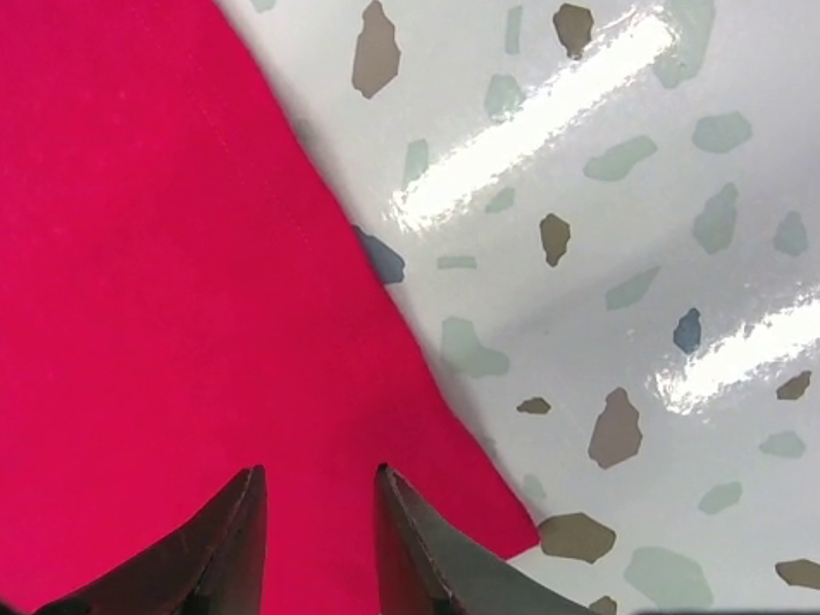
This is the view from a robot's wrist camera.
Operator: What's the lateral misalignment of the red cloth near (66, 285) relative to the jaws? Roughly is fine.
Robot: 9 cm to the left.
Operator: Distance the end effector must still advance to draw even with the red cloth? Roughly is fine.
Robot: About 10 cm.
